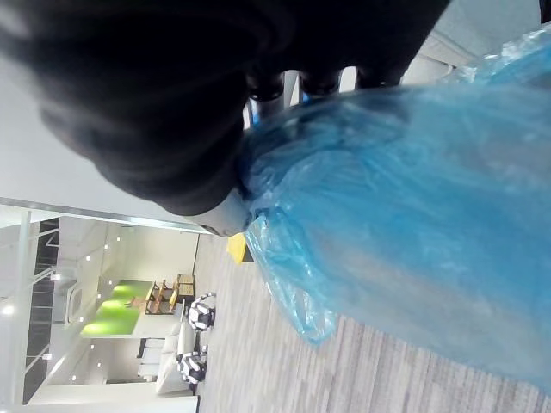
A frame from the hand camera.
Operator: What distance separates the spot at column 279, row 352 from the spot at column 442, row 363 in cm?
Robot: I get 106.5 cm.
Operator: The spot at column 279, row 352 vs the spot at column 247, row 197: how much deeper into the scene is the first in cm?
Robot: The spot at column 279, row 352 sits 147.5 cm further back.
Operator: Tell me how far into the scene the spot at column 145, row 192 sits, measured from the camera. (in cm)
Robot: Its depth is about 6.4 cm.
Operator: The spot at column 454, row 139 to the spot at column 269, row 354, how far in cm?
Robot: 187.3 cm or so.
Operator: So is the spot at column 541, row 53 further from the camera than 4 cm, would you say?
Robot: yes
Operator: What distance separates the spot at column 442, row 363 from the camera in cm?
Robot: I'd say 67.9 cm.
